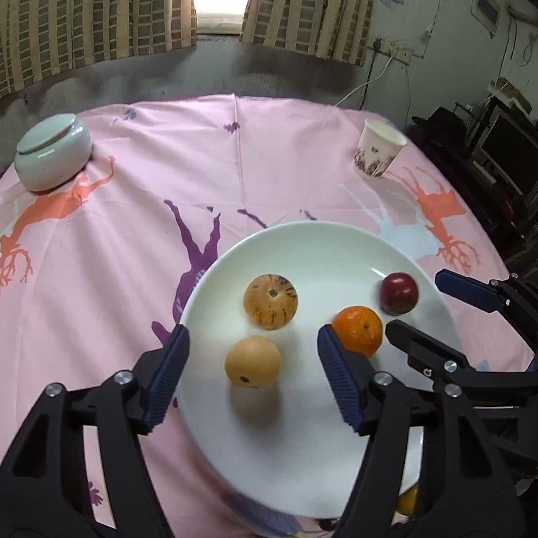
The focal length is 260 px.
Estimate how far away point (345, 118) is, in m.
0.47
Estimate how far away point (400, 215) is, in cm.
31.2
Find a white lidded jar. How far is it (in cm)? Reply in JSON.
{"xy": [54, 155], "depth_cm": 25.0}
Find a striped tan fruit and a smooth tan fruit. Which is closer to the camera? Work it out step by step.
Striped tan fruit: pixel (270, 301), depth ≈ 18.2 cm
Smooth tan fruit: pixel (253, 361), depth ≈ 15.4 cm
Compare the depths: 15.4 < 18.2
Closer to the camera: smooth tan fruit
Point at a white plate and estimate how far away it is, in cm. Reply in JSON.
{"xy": [294, 435], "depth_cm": 15.6}
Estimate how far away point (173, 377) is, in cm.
9.1
